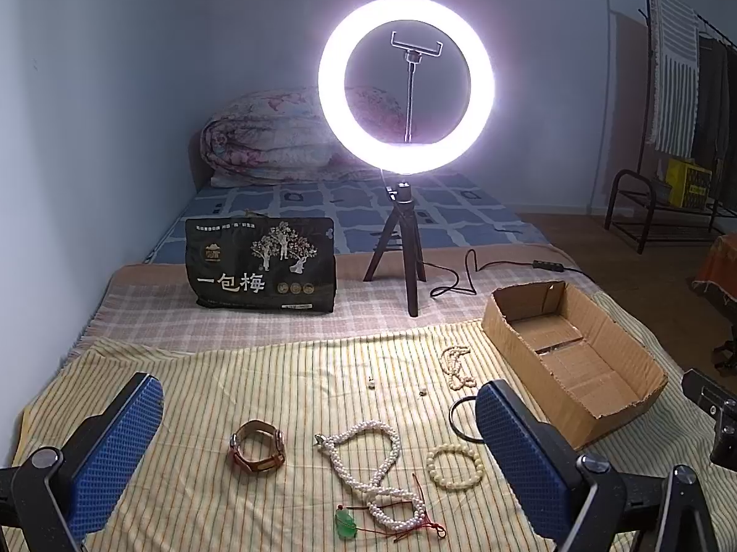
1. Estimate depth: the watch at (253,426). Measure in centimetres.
38.7 cm.
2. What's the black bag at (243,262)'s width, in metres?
0.144 m.
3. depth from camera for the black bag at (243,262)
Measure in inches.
22.9 in.
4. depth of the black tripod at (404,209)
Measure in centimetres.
57.0 cm.
